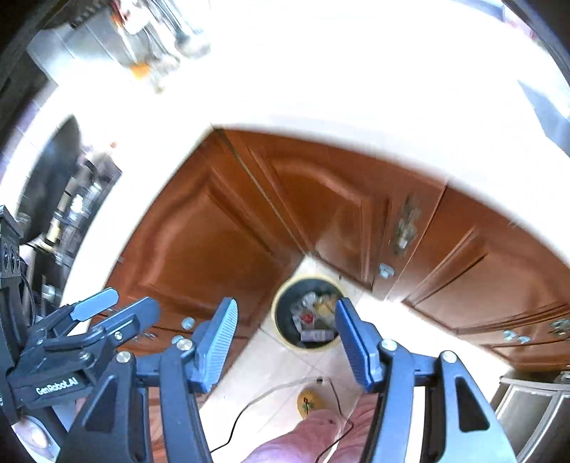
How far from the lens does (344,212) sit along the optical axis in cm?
34.7

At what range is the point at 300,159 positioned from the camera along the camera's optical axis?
0.285 m

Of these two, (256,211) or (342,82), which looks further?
(256,211)

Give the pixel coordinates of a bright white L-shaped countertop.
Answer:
[338,89]

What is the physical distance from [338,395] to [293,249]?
596 millimetres

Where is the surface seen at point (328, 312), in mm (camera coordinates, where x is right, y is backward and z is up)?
(150, -723, -236)

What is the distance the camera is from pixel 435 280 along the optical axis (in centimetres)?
35.2

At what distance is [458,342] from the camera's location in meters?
0.578

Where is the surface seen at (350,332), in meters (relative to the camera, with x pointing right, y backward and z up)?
(0.029, -0.089, -0.040)

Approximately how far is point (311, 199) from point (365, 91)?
10.24 inches

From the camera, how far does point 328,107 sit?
0.167 m

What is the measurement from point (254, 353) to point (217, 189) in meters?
0.717

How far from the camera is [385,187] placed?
0.218 meters

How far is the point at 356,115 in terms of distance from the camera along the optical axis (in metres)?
0.155

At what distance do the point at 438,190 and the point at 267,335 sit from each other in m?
0.846

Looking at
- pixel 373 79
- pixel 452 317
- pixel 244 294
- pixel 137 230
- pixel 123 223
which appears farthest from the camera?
pixel 244 294

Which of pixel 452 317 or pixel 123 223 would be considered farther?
pixel 452 317

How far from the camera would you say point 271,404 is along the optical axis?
72.8 centimetres
